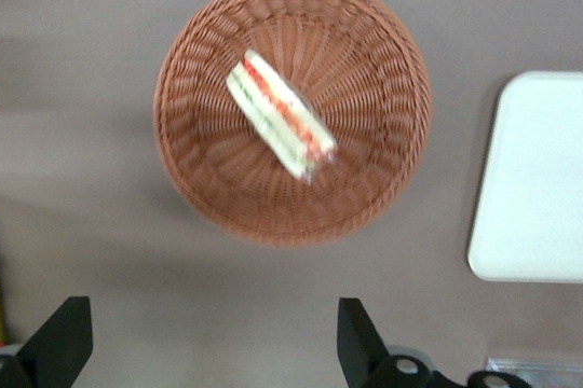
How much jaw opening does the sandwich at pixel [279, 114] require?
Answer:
2.1 inches.
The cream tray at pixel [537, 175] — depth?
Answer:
20.1 inches.
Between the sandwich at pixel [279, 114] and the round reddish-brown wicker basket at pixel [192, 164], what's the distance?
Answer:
5.3 inches.
